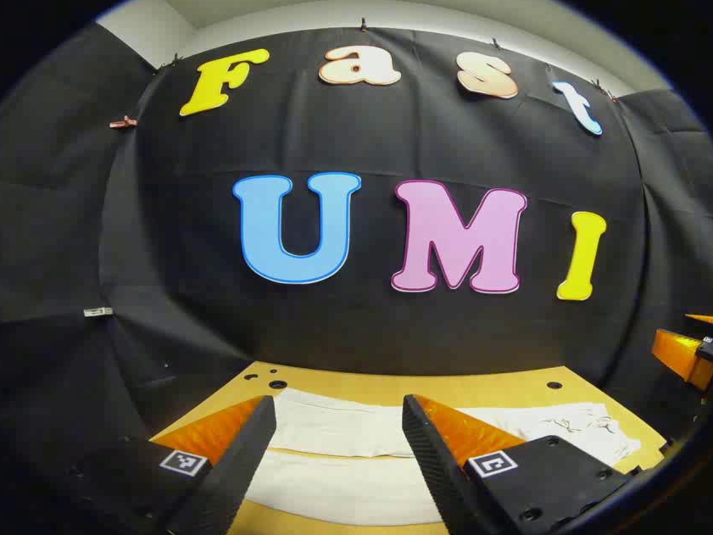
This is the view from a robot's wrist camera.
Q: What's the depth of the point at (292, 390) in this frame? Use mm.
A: 600 mm
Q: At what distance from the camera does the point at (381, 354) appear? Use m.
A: 0.677 m
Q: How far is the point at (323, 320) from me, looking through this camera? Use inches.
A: 26.0 in
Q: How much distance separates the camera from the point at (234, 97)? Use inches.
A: 21.8 in
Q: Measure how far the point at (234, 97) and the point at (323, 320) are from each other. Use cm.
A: 74.3 cm
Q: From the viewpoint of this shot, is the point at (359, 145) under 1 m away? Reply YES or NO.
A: YES
